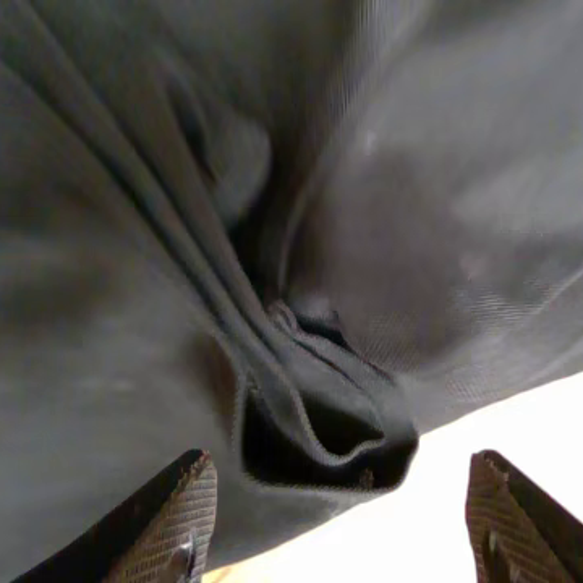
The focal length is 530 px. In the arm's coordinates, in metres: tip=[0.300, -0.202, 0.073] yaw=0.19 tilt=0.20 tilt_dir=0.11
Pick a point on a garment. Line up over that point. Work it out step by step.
Garment: pixel (242, 229)
Going straight down, the gripper lands at: (301, 333)
Offset right in the image ≈ -0.013 m
Offset up in the image ≈ 0.024 m
Image right, in the arm's axes = (cos(yaw), sin(yaw)) = (cos(0.19), sin(0.19)) = (0.982, 0.189)
Image up, in the arm's axes = (-sin(yaw), cos(yaw)) = (-0.189, 0.982)
Move = offset right · image right + offset up · image up = -0.013 · (0.982, 0.189) + 0.024 · (-0.189, 0.982) = (-0.017, 0.021) m
Goal = tip + move = (0.300, -0.202) + (-0.017, 0.021) = (0.283, -0.181) m
Distance to move = √((-0.017)² + 0.021²) = 0.027 m
Lined up before moving (within 0.02 m)? 0.027 ≥ 0.02, so no
